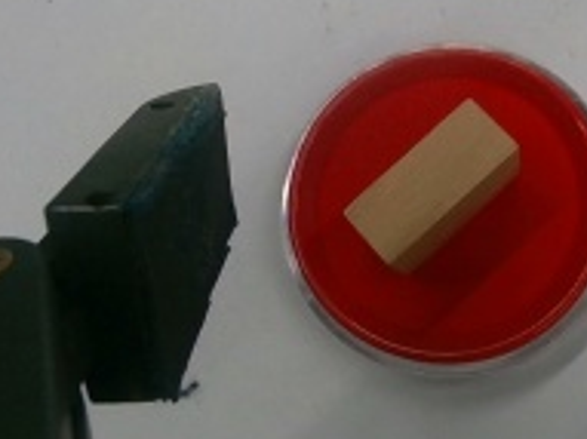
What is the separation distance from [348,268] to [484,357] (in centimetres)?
3.7

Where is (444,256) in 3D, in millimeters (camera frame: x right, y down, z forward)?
(35, 9, 151)

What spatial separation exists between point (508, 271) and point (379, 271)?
30mm

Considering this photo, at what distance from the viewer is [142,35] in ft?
0.67

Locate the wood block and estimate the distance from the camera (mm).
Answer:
[431, 185], 132 mm

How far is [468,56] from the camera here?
15.7 cm

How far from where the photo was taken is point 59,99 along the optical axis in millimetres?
209

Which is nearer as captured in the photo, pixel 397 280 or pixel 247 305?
pixel 397 280

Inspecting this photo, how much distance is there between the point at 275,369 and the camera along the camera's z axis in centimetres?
17.2

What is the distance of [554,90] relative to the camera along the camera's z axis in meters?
0.15

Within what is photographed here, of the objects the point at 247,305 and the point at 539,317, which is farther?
the point at 247,305

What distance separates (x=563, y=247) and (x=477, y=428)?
4.7 centimetres

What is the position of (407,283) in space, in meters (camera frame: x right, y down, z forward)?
(0.027, 0.015, 0.153)

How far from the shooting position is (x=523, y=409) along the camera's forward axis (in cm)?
15.1

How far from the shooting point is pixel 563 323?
0.462 feet

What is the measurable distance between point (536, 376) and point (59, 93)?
0.16m

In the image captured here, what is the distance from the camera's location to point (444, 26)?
17.5 cm

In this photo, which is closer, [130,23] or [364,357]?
[364,357]
